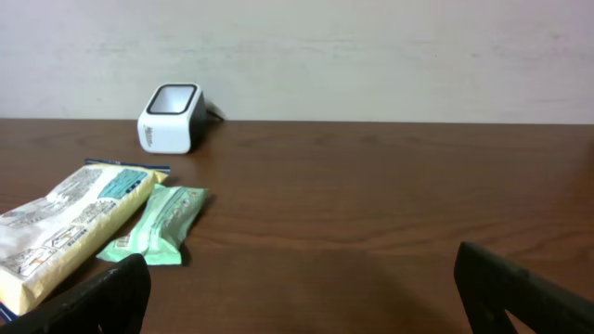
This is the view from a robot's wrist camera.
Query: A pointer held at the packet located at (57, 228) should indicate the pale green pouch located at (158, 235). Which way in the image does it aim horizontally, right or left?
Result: Right
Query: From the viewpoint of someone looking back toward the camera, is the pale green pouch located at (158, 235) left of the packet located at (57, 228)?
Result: Yes
